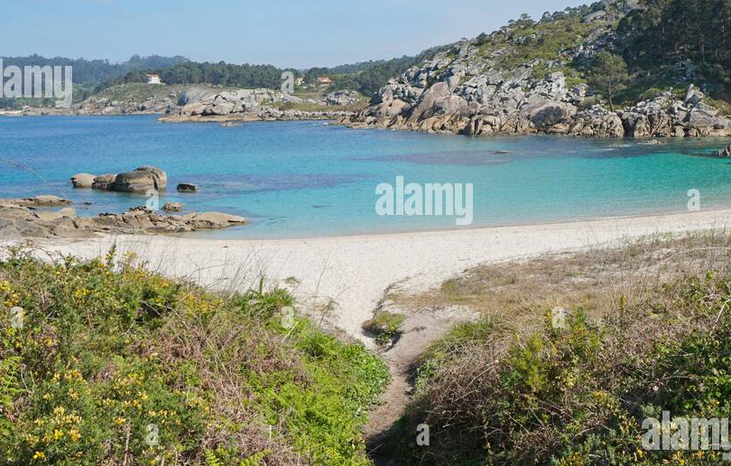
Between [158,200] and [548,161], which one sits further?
[548,161]

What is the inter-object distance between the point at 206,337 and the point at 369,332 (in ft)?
21.7

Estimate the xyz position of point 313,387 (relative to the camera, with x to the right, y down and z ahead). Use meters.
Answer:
(-0.64, 1.95, 8.59)

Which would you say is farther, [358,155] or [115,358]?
[358,155]

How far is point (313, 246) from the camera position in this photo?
79.5 feet

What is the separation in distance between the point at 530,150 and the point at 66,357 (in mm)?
59220

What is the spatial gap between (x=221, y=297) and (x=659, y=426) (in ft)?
21.0

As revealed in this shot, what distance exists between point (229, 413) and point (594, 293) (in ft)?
29.3

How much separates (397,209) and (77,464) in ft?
98.1

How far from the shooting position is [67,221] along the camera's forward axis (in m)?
28.8

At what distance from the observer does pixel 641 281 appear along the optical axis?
10.3 m

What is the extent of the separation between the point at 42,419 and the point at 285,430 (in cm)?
267

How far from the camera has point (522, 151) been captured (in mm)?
61478

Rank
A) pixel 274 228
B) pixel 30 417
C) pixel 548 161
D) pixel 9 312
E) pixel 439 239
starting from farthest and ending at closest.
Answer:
pixel 548 161, pixel 274 228, pixel 439 239, pixel 9 312, pixel 30 417

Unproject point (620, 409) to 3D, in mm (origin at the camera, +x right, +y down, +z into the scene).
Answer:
(2351, 1626, 6045)

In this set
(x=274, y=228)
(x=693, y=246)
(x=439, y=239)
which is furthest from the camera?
(x=274, y=228)

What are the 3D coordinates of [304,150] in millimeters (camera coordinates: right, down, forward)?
(-5898, -8171, 68090)

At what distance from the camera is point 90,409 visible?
5240mm

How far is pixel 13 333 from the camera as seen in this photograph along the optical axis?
6.37 m

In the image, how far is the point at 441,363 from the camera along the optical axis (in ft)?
32.4

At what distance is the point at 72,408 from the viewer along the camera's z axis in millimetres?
5243

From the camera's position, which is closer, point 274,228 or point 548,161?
point 274,228

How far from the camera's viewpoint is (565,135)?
7723 centimetres
